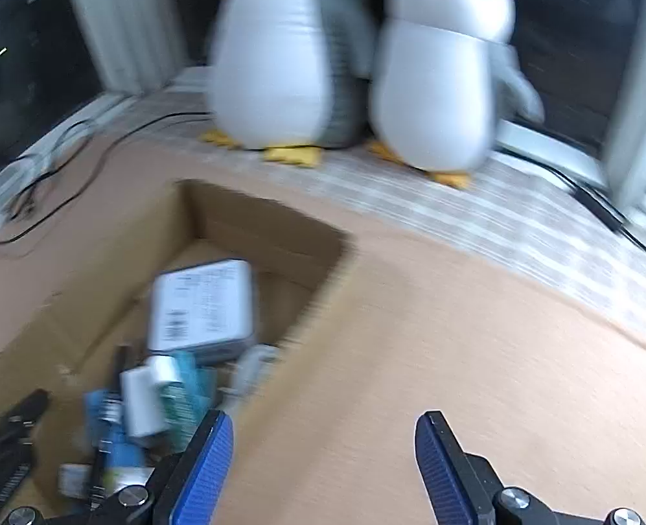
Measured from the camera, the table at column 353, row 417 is 23.2cm away.
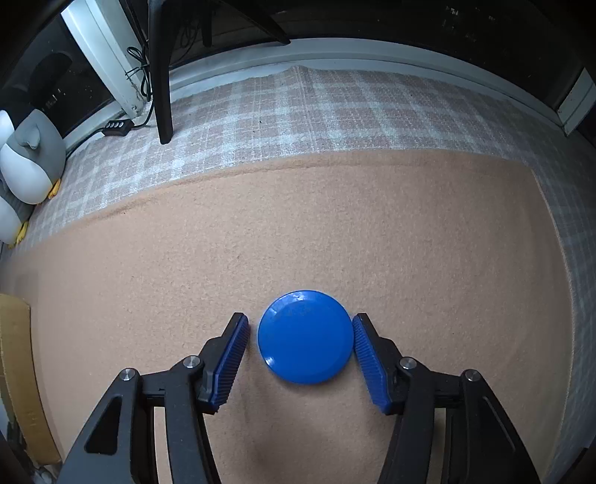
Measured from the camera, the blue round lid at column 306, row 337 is 11.4cm away.
